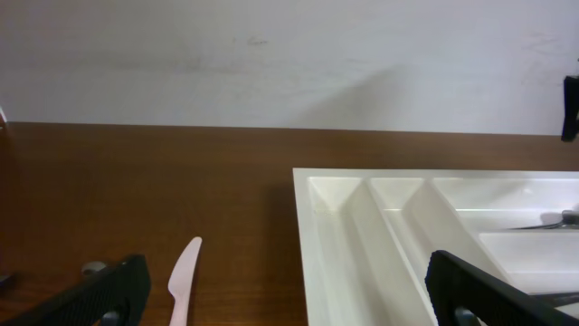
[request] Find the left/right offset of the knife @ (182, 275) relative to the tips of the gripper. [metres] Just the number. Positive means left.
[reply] 0.10
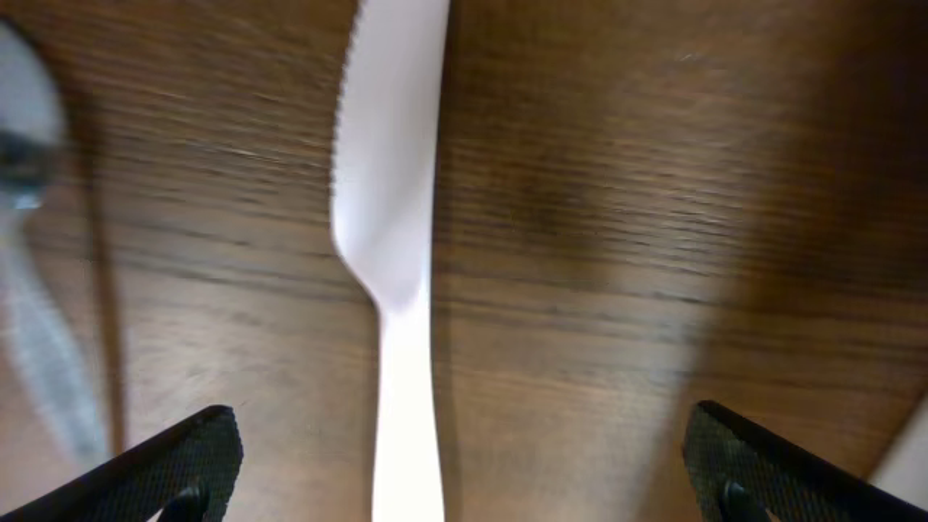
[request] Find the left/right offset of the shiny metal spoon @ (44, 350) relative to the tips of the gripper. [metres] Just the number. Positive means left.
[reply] 0.11
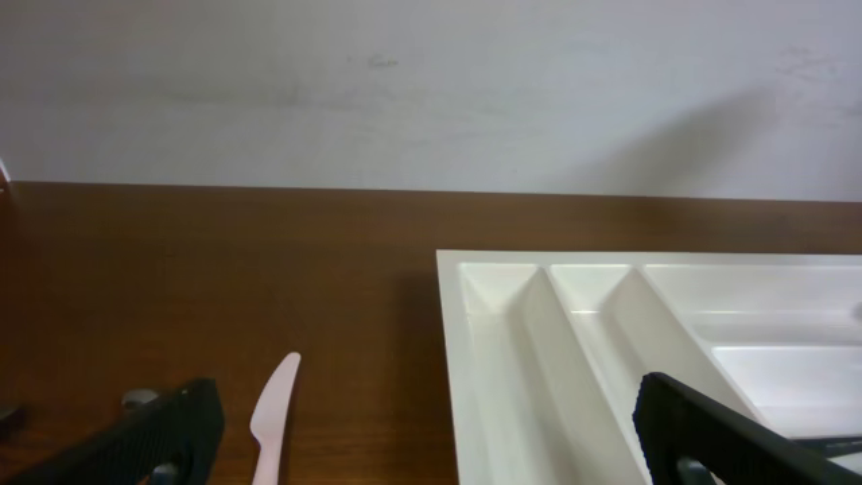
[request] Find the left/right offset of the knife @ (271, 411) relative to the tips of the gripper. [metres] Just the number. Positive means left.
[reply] 0.10
